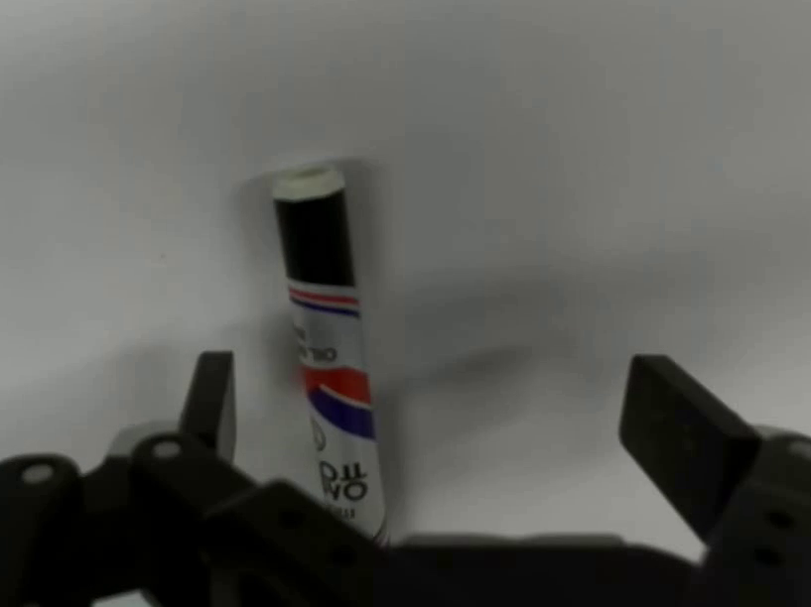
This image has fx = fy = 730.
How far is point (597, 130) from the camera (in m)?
0.165
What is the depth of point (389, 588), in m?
0.078
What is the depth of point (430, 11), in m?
0.154
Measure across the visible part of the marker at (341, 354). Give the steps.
Physical span: about 1.5 cm
Opposite edges: (301, 360), (364, 352)
Span in the image = sqrt((364 - 301)^2 + (360 - 352)^2) = 64 px
